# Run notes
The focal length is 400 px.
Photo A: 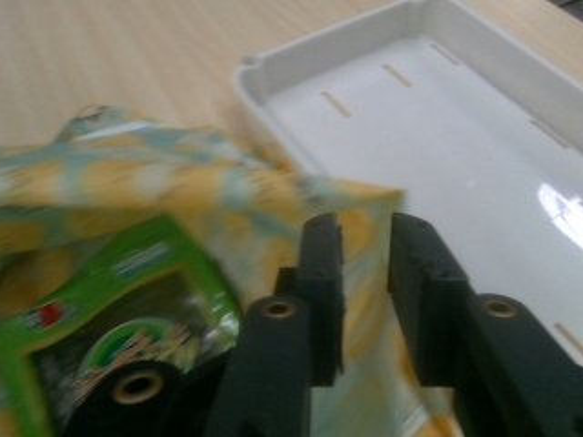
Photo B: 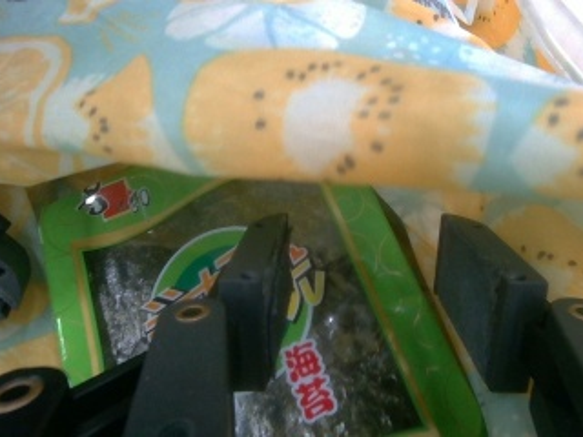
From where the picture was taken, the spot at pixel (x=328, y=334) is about 13 cm away.
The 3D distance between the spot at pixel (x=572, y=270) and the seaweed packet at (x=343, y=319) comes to 7 cm.
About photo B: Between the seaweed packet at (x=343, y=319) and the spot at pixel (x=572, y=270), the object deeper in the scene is the seaweed packet at (x=343, y=319).
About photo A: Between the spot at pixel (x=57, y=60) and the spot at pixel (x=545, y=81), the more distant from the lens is the spot at pixel (x=57, y=60).
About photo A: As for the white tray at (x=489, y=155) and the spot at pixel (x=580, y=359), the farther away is the white tray at (x=489, y=155).
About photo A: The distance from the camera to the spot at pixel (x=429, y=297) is 7 cm.
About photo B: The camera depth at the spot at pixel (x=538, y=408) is 7 cm.
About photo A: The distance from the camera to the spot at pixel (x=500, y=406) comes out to 5 cm.
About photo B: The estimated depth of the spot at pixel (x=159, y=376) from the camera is 6 cm.
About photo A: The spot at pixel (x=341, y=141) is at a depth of 29 cm.
